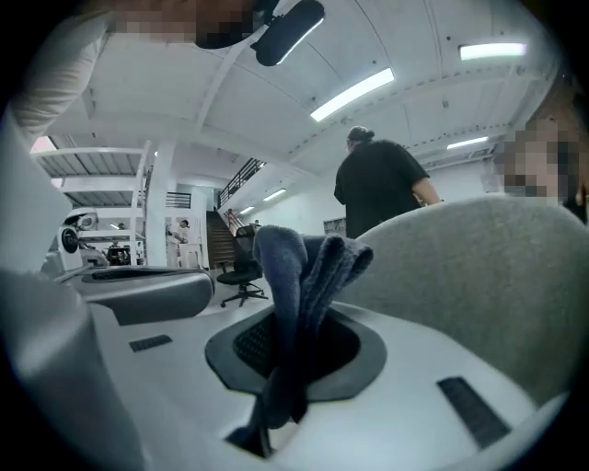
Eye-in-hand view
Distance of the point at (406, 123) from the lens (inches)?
Maybe 81.7 in.
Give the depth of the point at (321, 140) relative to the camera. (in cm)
Estimated at 253.7 cm.
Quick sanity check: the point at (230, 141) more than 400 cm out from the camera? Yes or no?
No.
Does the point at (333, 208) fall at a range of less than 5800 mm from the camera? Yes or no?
Yes.
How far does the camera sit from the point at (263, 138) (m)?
2.446 m or so.
